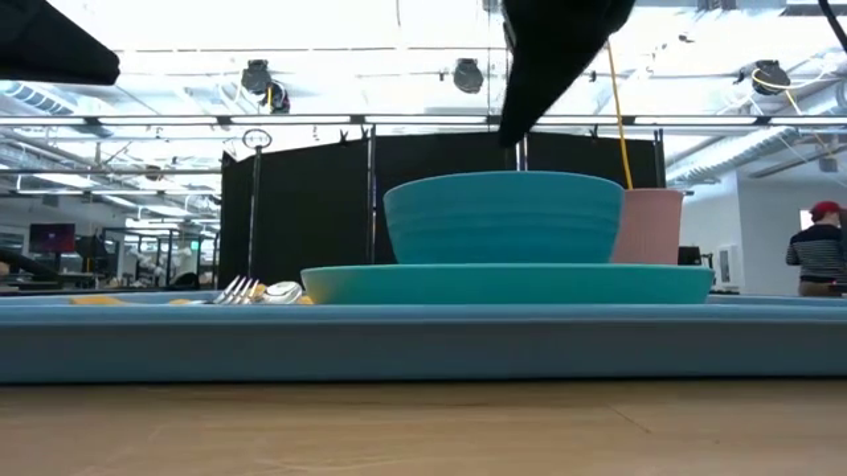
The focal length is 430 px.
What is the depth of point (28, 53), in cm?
20.5
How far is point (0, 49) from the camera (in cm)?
20.0
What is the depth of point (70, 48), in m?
0.212
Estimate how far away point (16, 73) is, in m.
0.218
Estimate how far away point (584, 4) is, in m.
0.208
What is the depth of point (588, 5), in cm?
20.7
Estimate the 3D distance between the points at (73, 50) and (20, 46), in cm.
1.9
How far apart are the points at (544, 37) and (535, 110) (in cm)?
3.8
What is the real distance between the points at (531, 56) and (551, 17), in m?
0.020
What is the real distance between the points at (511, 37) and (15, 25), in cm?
25.1
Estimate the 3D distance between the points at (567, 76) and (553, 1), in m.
0.038
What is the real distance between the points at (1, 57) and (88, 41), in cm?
4.1
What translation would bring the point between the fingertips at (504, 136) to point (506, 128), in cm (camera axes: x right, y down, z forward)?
0.0, -0.3, -0.7
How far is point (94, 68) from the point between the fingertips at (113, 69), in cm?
1.1
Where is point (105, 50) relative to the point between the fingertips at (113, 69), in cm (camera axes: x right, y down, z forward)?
0.2, -0.6, -0.9
